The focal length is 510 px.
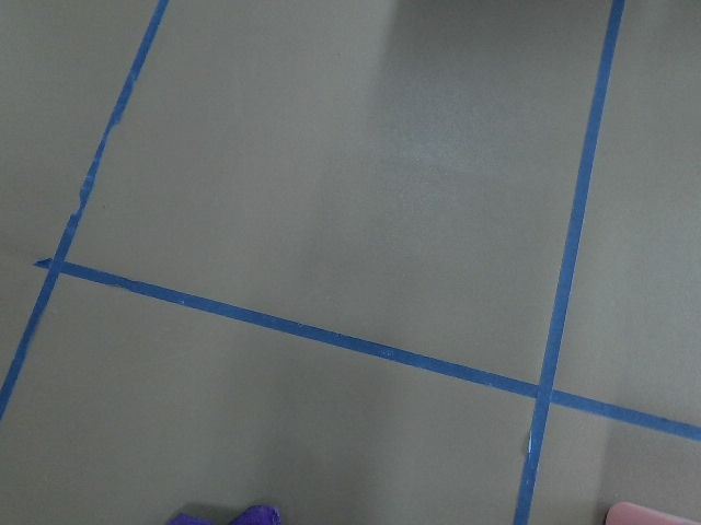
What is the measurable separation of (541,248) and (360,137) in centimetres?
17.3

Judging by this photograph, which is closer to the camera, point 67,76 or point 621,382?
point 621,382

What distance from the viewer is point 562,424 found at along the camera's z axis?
1.217 ft

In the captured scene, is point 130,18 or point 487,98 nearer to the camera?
point 487,98

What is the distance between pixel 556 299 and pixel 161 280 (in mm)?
312

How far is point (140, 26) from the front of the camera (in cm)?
45.8

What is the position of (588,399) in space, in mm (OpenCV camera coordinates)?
(175, 103, 374)

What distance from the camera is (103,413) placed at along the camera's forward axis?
1.261ft

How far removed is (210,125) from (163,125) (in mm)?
41

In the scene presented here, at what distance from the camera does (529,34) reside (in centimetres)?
44.1

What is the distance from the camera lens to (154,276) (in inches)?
16.01

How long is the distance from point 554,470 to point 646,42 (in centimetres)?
36.5

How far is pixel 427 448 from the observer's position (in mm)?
371

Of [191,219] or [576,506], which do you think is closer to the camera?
[576,506]

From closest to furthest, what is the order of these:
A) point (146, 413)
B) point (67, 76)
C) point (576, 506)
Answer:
point (576, 506)
point (146, 413)
point (67, 76)

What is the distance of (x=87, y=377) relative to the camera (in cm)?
39.1

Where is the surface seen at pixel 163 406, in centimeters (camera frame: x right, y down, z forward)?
(-14.3, 11.1, 38.4)

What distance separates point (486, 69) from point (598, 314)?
0.224 m

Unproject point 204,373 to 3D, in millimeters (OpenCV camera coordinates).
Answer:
(-113, 87, 389)

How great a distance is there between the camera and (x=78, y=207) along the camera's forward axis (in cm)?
42.2

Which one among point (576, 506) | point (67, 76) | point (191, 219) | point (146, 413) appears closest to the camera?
point (576, 506)

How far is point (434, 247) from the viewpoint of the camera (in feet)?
1.325

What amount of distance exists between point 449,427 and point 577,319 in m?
0.128
